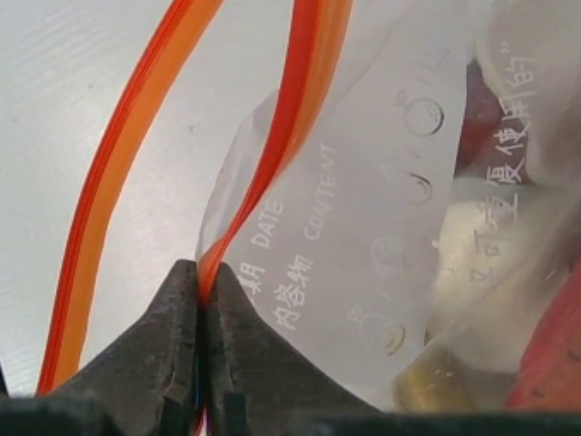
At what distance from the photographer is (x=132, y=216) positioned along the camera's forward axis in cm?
31.0

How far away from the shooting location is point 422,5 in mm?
273

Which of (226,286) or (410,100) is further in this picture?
(410,100)

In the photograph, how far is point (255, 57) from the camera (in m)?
0.30

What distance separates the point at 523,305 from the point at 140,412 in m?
0.21

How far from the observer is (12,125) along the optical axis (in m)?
0.33

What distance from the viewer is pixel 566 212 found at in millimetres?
252

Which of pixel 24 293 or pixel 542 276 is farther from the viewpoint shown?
pixel 24 293

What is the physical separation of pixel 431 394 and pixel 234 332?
17.3 cm

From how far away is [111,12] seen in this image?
1.051 feet

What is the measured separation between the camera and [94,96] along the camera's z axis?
32.1 cm

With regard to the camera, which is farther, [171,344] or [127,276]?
[127,276]

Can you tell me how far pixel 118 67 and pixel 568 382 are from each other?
0.763 feet

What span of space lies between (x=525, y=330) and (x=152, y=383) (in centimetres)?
19.6

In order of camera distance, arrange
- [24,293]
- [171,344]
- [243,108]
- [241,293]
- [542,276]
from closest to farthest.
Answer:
[171,344]
[241,293]
[542,276]
[243,108]
[24,293]

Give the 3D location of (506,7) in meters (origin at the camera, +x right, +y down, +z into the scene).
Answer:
(0.083, -0.081, 0.267)

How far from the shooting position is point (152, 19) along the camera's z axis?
1.031 feet

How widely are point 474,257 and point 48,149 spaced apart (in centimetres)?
20.8

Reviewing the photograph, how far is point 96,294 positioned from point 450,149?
0.568 ft

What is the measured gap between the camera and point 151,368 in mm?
86

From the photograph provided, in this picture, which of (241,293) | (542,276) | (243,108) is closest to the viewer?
(241,293)

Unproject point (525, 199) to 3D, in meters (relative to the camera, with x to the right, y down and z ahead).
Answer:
(0.085, -0.007, 0.256)

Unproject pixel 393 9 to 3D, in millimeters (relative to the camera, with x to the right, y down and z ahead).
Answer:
(41, -85, 275)
